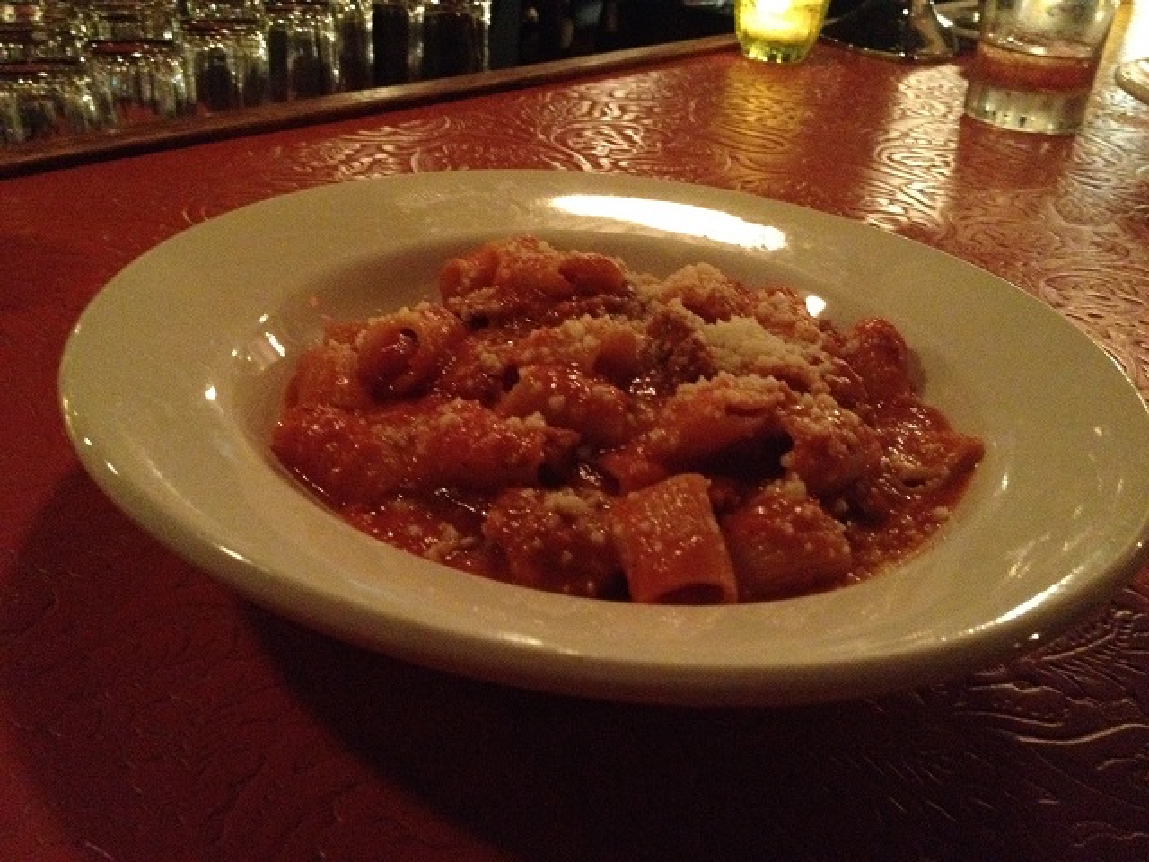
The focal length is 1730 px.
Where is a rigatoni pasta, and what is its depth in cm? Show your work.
Pixel: (622, 431)
Endpoints: (288, 399), (972, 464)
Size in the image = √((972 − 288)² + (464 − 399)²) = 687 px
Actual size ≈ 17.5 cm
Distance from the camera = focal length × actual size / size in the image = 1730 × 17.5 / 687 = 44.1 cm
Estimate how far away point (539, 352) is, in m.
0.46
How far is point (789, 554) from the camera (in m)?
0.41
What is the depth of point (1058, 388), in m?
0.45
